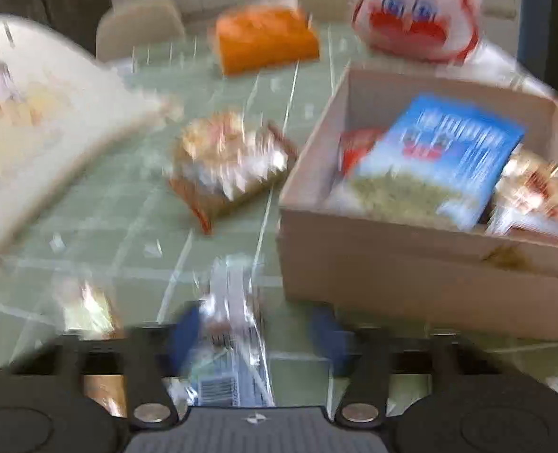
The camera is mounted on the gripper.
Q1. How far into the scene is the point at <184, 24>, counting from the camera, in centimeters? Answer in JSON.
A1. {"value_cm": 126.7}

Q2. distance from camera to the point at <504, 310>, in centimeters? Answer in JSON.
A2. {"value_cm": 15.0}

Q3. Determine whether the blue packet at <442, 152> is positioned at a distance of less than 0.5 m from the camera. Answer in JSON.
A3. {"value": true}

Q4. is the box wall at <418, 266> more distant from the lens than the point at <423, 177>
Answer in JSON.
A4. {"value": false}

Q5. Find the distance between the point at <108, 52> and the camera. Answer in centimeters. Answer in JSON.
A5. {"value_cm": 117.9}

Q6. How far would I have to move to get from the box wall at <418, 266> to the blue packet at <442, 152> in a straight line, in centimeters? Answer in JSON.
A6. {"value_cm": 10.2}

